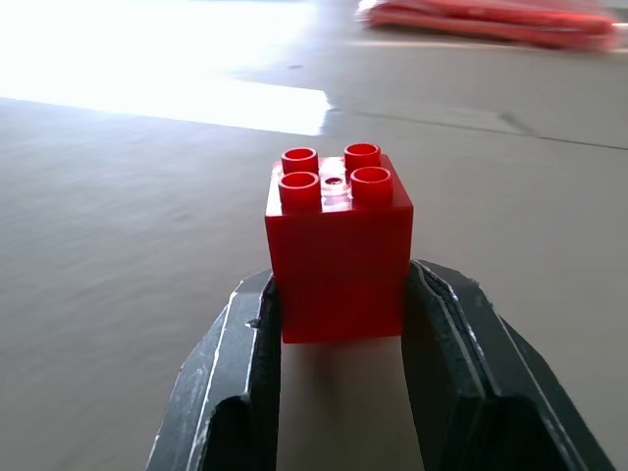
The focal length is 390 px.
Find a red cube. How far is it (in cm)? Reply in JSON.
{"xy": [339, 211], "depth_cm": 8.0}
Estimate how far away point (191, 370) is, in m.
0.063
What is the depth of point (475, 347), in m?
0.061
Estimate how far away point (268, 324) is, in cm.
7.2
